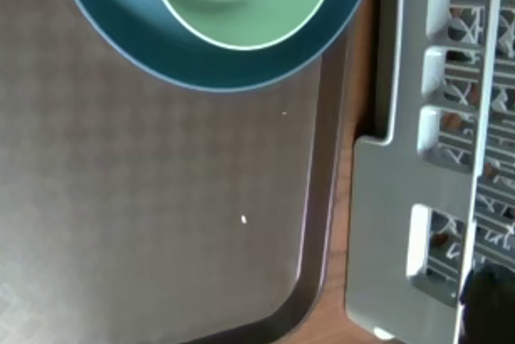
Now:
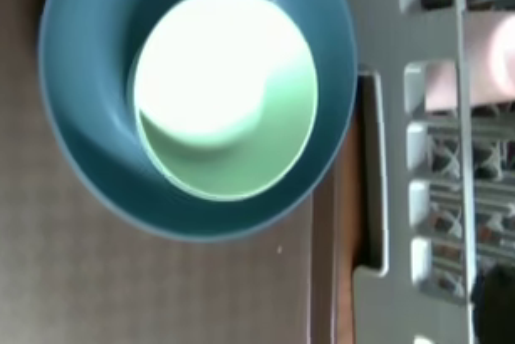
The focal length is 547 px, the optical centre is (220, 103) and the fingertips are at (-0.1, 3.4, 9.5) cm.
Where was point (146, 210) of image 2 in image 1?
[154, 57]
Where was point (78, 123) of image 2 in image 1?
out of view
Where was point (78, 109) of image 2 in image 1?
out of view
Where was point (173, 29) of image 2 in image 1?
out of view
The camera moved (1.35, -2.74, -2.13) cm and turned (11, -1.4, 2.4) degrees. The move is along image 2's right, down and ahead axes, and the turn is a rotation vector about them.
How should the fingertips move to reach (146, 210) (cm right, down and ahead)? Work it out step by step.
Same point in image 1: (154, 57)
Lens distortion: small
Corrected for the turn = (154, 57) rotated by (-11, 1.4, -2.4) degrees = (168, 165)
Parallax in y = 165 - 210 = -45 px
Pixels from centre = 165 - 103 = 62 px
Depth = (focal length * move down - pixels from centre * move ahead) / parallax = (547 * (-2.74) - 62 * (-2.13)) / (-45) = (-1498.78 - (-132.06)) / (-45) = -1366.72 / (-45) = 30.4 cm
Right of the camera = (x - centre x) * depth / focal length = (146 - 220) * 30.4 / 547 = -4.1 cm
Down from the camera = (y - centre y) * depth / focal length = (210 - 103) * 30.4 / 547 = 5.9 cm
From the fingertips = (right, down, depth) - fingertips = (-4.1, 5.9, 30.4) - (-0.1, 3.4, 9.5) = (-4.0, 2.5, 20.9) cm
Would closing now pinch that exact spot? no
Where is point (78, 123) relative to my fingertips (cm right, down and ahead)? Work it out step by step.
Same point in image 1: out of view, so can't triangulate
Estimated depth ~ 30.4 cm
Right of the camera = (x - centre x) * depth / focal length = (78 - 220) * 30.4 / 547 = -7.9 cm
Down from the camera = (y - centre y) * depth / focal length = (123 - 103) * 30.4 / 547 = 1.1 cm
From the fingertips = (right, down, depth) - fingertips = (-7.9, 1.1, 30.4) - (-0.1, 3.4, 9.5) = (-7.8, -2.3, 20.9) cm
Would closing now pinch that exact spot? no
